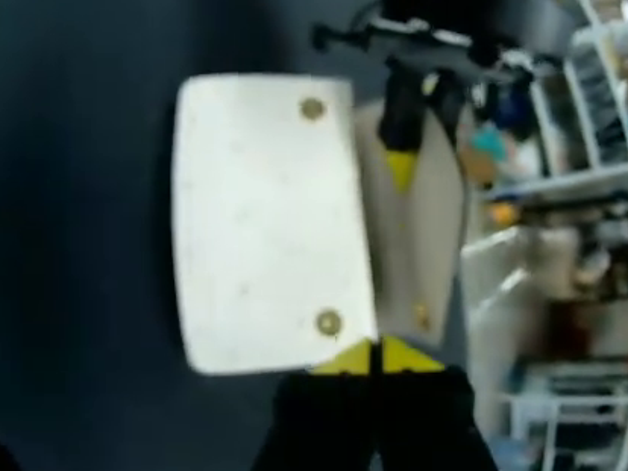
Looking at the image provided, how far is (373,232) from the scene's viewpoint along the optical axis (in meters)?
0.253

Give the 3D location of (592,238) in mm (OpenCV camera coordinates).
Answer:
(3277, 94, 2804)

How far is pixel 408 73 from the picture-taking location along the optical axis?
0.160 m

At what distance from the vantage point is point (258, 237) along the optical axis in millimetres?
209

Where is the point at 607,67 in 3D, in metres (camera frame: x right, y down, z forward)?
(2.212, -1.314, 1.457)

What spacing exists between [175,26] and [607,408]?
3.869 meters

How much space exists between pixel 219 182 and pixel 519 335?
13.196 feet

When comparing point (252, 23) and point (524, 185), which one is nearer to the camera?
point (252, 23)

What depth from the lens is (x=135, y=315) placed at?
0.210 m

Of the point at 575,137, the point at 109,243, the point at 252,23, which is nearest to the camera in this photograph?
the point at 109,243

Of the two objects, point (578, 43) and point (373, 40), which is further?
point (578, 43)

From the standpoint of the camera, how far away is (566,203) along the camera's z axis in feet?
7.450

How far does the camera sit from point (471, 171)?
2284 millimetres

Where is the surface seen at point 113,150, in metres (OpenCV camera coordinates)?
(-0.158, -0.060, 0.208)

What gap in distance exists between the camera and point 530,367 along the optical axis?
273.1cm

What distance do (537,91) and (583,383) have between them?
286.3 cm

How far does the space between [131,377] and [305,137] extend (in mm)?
223

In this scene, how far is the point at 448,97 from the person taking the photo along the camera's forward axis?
170 millimetres

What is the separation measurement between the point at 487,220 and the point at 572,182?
843 millimetres

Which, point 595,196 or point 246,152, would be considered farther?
point 595,196

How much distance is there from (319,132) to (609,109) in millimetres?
2742

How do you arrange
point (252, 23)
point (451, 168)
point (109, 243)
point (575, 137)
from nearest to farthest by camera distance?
1. point (451, 168)
2. point (109, 243)
3. point (252, 23)
4. point (575, 137)

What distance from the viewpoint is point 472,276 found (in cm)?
246.0
